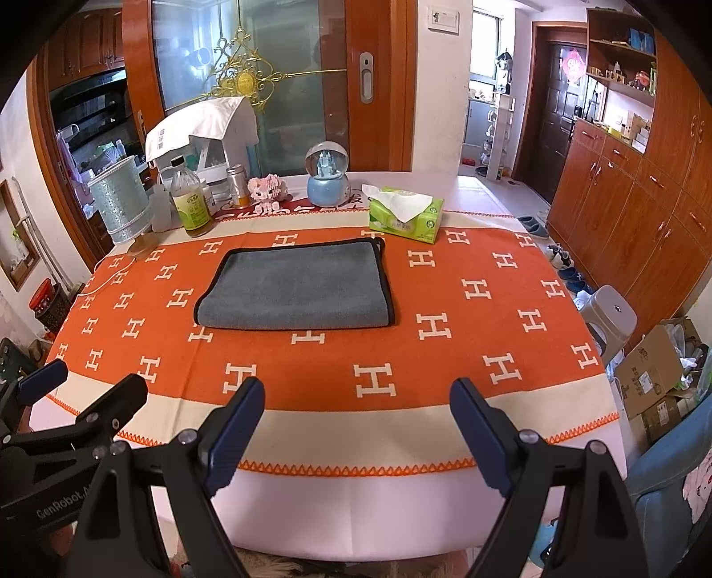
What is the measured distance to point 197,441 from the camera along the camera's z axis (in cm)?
7.3

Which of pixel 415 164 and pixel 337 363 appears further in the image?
pixel 415 164

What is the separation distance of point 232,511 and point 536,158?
3.650 m

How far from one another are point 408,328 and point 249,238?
38.2 centimetres

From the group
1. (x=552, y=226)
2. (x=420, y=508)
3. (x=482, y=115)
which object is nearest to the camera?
(x=420, y=508)

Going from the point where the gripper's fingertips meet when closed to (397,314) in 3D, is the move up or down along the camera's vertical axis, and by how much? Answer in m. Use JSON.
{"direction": "up", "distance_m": 0.024}

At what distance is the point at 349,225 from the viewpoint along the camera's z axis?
554 mm

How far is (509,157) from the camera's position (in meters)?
2.493

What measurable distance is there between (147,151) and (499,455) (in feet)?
2.997

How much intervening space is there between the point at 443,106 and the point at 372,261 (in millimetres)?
580

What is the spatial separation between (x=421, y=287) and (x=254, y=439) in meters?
0.330

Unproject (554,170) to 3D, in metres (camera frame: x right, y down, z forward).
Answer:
(2.105, -1.437, 2.060)

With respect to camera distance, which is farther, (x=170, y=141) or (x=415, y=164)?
(x=415, y=164)

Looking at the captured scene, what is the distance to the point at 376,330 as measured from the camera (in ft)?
1.234

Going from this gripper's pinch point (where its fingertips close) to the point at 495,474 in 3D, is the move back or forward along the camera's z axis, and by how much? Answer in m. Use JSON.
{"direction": "back", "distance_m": 0.058}

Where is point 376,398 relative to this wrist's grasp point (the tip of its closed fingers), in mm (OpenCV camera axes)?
(23, 73, 182)

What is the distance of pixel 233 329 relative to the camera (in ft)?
1.245

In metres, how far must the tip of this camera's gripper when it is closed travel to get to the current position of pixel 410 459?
0.193

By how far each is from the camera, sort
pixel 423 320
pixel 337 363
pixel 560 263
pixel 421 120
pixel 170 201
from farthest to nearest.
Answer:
pixel 560 263
pixel 421 120
pixel 170 201
pixel 423 320
pixel 337 363

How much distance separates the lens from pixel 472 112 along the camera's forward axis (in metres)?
2.432

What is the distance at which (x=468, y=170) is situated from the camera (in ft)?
8.982

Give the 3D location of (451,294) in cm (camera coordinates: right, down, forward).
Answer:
(15.1, -1.8, 41.9)

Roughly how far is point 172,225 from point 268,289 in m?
0.465

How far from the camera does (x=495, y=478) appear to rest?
0.071 metres

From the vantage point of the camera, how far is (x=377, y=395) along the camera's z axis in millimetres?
313

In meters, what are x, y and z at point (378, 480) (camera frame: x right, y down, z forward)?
(0.023, 0.186, 0.246)
